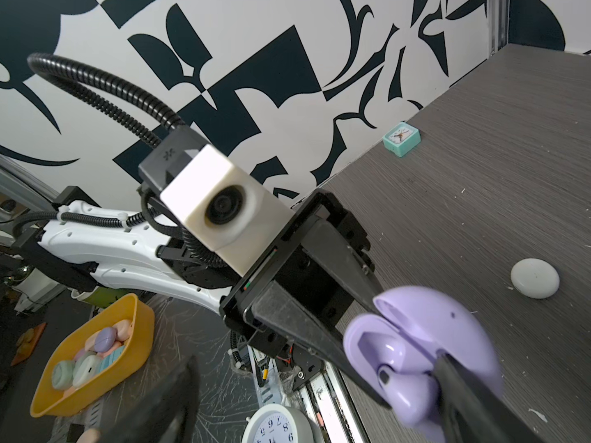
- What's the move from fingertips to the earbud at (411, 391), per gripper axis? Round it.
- right 3 centimeters, down 0 centimeters, back 1 centimeter
